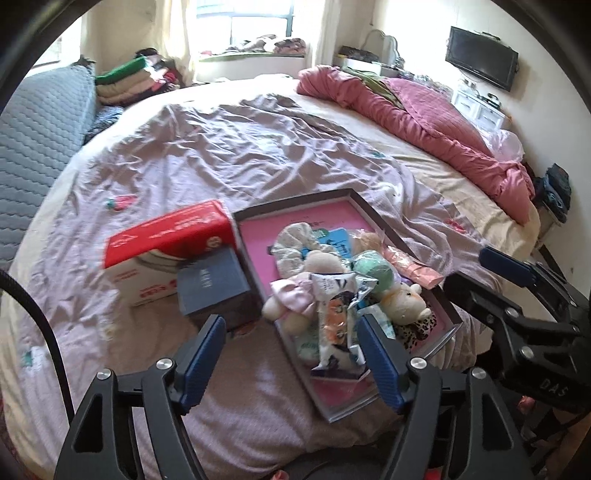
[request] I need to know if the cream plush doll at [321, 262] is closer than 10 centimetres to the camera.
[reply] no
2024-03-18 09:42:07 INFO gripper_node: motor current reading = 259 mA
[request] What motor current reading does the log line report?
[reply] 259 mA
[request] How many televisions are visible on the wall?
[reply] One television.
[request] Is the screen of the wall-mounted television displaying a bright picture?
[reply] No, it is dark.
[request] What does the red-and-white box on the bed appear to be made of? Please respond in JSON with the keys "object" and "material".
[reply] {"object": "red-and-white box", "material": "cardboard"}
